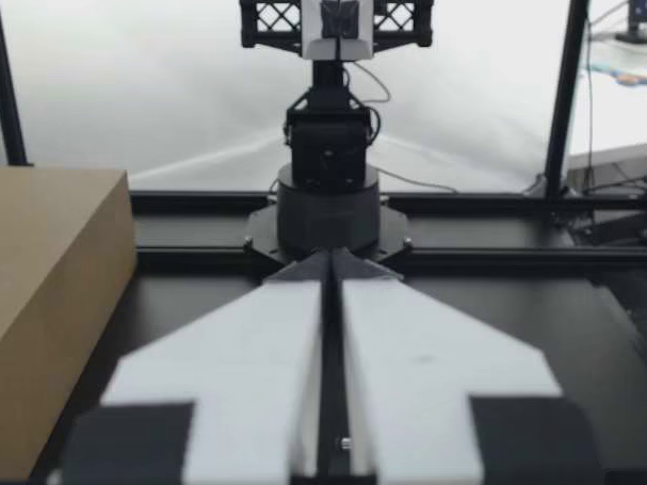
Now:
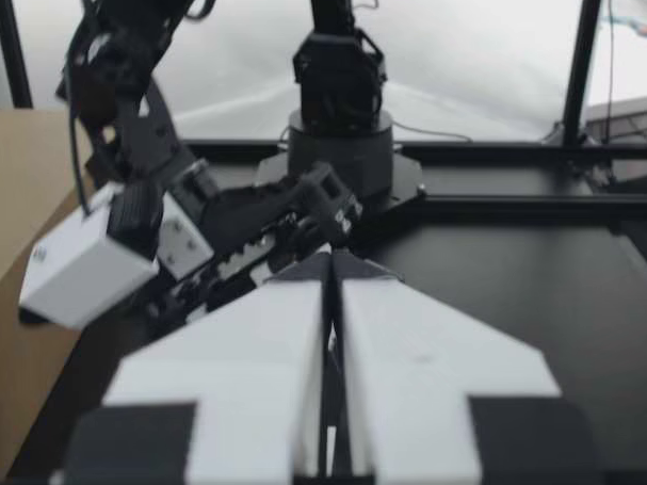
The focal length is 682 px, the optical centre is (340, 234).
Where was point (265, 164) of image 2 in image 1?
[255, 216]
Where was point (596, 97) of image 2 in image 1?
[577, 146]
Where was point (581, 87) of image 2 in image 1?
[562, 139]
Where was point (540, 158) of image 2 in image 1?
[524, 210]
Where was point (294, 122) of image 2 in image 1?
[285, 177]
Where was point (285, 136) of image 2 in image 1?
[274, 188]
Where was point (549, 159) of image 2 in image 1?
[532, 211]
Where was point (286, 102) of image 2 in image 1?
[277, 154]
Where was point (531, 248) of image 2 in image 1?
[515, 301]
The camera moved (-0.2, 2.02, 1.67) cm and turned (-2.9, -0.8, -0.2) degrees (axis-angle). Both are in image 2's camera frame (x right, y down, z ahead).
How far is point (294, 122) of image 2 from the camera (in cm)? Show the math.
Match in image 1: (285, 177)
Lens distortion: small
Without the rotation = (285, 177) rotated by (2.9, 0.8, 0.2) degrees = (295, 142)
Parallax in y = 142 − 122 = 20 px
Pixels from centre = 142 − 234 = -92 px
Depth = (focal length × move down − pixels from centre × move ahead) ÷ parallax = (682 × 2.02 − (-92) × 1.67) ÷ 20 = (1377.64 − (-153.64)) ÷ 20 = 1531.28 ÷ 20 = 76.6 cm
